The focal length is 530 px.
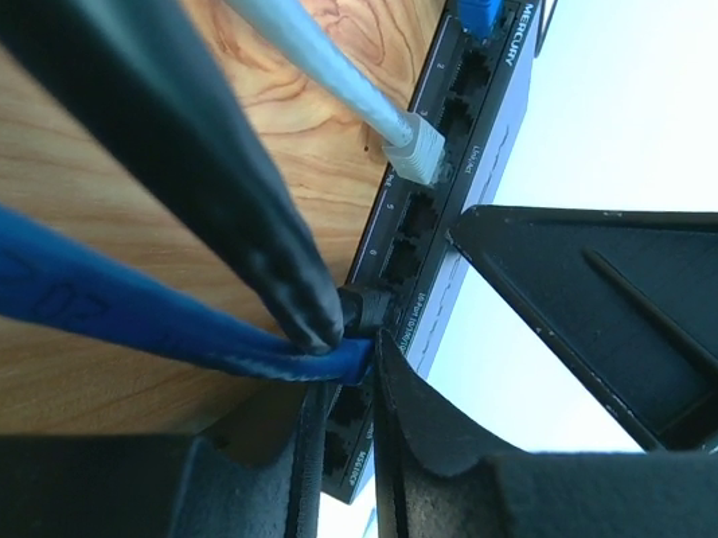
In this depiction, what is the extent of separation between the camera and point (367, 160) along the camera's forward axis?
5.44 inches

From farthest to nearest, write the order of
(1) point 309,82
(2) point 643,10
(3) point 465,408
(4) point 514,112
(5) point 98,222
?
(3) point 465,408, (2) point 643,10, (4) point 514,112, (1) point 309,82, (5) point 98,222

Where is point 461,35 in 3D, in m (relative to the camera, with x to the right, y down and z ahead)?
(0.029, -0.066, 0.149)

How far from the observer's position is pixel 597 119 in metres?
0.46

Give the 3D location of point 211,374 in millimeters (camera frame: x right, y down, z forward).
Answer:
(-28, 20, 99)

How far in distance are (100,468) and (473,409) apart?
532 mm

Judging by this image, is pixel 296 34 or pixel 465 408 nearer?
pixel 296 34

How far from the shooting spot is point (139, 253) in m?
0.07

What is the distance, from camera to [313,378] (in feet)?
0.33

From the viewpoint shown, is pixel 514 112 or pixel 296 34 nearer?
pixel 296 34

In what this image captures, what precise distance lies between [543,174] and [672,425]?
15.42 inches

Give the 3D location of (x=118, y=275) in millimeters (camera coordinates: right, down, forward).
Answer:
(-21, 1, 45)

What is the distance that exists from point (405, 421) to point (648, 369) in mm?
75

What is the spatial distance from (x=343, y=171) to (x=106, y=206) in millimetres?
72

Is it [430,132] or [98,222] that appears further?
[430,132]

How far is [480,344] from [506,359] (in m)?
0.03

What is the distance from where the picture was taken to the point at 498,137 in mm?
171

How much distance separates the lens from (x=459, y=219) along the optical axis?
0.482 feet

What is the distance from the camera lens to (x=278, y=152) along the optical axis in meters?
0.09

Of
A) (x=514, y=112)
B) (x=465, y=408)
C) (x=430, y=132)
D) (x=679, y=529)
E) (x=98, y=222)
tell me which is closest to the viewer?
(x=679, y=529)

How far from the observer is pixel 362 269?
15.7 cm

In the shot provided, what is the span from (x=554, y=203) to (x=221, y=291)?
1.459ft

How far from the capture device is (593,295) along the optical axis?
0.13 metres
